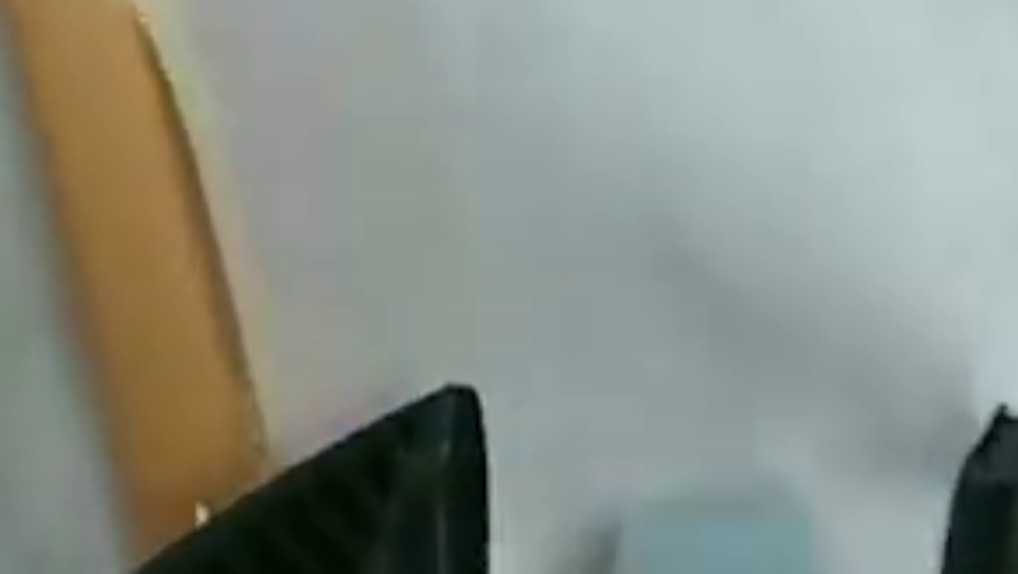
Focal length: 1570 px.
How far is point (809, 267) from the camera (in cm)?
12.8
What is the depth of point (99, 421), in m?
0.14
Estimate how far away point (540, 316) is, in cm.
13.0
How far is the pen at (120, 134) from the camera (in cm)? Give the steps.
Physical size ~ 1.5 cm
Opposite edges: (31, 156), (205, 115)
Apparent size = sqrt((205 - 31)**2 + (156 - 115)**2) = 179 px
Depth = focal length * physical size / apparent size = 1570 * 1.5 / 179 = 13.2 cm
